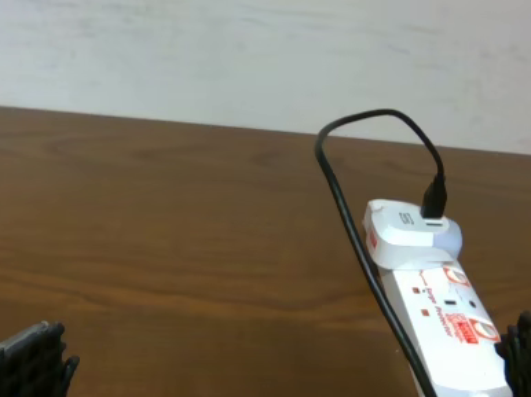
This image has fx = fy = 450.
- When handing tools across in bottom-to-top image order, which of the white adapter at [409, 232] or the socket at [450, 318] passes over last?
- the white adapter
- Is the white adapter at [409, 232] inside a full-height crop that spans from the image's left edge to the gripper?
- no
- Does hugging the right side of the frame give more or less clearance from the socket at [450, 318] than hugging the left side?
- less
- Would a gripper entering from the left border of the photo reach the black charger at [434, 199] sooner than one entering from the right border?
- no
